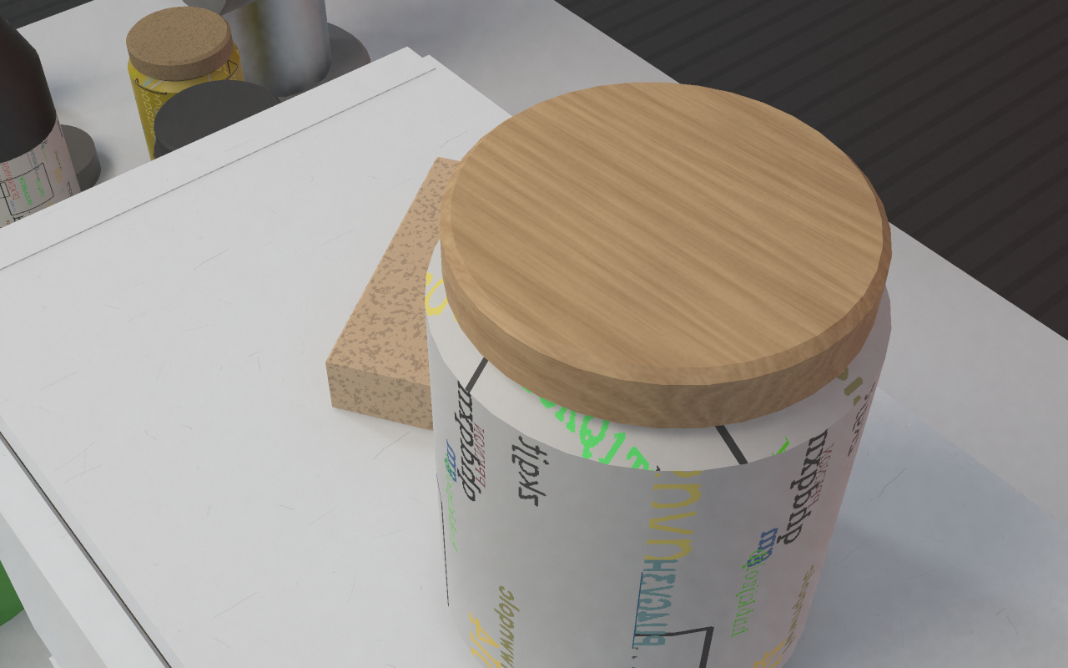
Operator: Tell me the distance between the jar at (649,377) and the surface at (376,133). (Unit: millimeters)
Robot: A string stretched from the jar at (649,377) to the surface at (376,133) would measure 258 millimetres.
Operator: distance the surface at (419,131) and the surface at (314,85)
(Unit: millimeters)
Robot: The 3D distance between the surface at (419,131) and the surface at (314,85) comes to 542 millimetres.
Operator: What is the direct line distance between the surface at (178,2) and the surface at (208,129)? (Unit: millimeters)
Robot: In the real scene, the surface at (178,2) and the surface at (208,129) are separated by 385 millimetres, point to point.
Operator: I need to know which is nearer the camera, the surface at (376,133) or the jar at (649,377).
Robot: Comparing how far the surface at (376,133) and the jar at (649,377) are from the camera, the nearer is the jar at (649,377).
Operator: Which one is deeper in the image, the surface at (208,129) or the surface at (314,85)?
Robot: Of the pair the surface at (314,85) and the surface at (208,129), the one farther out is the surface at (314,85).
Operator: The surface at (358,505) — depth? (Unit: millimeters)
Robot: The estimated depth of the surface at (358,505) from the camera is 342 millimetres.
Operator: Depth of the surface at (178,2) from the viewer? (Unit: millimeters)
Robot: The surface at (178,2) appears at a camera distance of 1105 millimetres.
